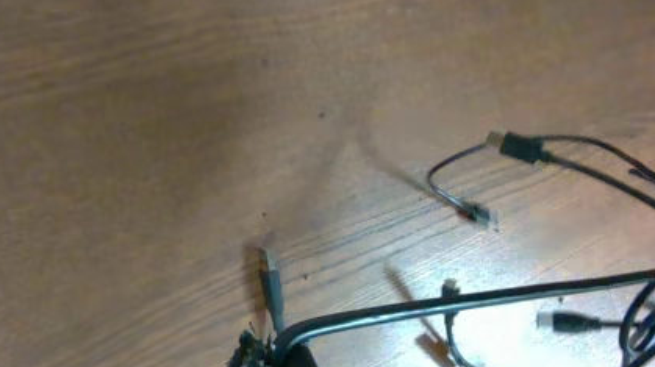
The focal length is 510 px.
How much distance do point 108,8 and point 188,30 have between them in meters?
0.048

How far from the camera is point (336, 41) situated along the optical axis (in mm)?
363

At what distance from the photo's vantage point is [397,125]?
1.252 feet

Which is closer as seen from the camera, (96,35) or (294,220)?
(96,35)

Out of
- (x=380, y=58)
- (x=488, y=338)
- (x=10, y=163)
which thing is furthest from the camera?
(x=488, y=338)

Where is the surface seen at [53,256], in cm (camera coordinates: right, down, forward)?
(-15.0, 4.0, 26.5)

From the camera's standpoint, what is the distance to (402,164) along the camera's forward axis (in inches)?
15.00

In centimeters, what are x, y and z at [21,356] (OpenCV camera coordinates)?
(-16.3, 9.2, 25.3)

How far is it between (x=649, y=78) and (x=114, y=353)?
544 mm

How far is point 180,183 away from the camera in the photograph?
0.990 ft

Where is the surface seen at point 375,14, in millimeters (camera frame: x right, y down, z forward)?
(35, -125, 381)

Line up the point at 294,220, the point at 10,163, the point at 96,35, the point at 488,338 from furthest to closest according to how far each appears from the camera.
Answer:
the point at 488,338
the point at 294,220
the point at 96,35
the point at 10,163

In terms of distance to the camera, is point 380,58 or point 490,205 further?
point 490,205

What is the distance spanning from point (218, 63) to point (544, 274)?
0.317 metres

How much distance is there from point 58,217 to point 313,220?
0.516ft

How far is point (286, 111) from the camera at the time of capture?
34.0cm

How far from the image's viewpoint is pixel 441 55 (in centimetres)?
40.7

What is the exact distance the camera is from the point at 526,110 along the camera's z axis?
446 mm

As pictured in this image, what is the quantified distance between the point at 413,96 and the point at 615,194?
23.7 cm

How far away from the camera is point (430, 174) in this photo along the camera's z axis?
1.286 feet

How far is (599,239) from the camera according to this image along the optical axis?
0.477m

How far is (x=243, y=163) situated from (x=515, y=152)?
0.230 m

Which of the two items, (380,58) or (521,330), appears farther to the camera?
(521,330)
